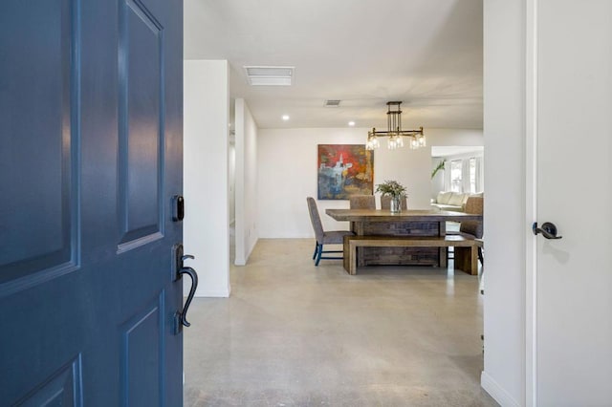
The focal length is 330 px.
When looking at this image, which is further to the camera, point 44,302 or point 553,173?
point 553,173

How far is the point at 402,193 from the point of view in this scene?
5391mm

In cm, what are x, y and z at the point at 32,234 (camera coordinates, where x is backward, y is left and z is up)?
(-48, 40, -5)

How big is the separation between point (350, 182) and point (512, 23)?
5.84 m

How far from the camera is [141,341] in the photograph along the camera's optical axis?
2.62 feet

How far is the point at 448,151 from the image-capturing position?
10719 mm

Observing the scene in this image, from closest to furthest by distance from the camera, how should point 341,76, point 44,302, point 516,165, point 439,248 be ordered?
point 44,302 < point 516,165 < point 341,76 < point 439,248

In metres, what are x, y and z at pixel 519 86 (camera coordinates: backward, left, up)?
(-1.61, -1.03, 0.57)

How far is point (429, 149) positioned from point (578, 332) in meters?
6.79

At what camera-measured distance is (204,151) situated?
358cm

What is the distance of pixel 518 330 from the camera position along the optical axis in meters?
1.64

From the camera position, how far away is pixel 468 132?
7645mm

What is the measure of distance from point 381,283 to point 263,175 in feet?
13.9

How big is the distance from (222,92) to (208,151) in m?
0.65

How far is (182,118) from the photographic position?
1087 millimetres

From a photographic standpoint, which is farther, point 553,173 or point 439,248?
point 439,248

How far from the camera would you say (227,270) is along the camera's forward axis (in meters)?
3.61

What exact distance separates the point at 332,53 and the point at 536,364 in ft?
9.67

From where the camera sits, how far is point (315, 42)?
3041 millimetres

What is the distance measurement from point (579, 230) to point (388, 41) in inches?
93.5

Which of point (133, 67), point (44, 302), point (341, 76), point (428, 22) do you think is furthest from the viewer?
point (341, 76)

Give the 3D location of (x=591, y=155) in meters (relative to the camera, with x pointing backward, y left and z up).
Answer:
(-1.26, -1.08, 0.18)

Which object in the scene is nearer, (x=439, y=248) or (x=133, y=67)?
(x=133, y=67)
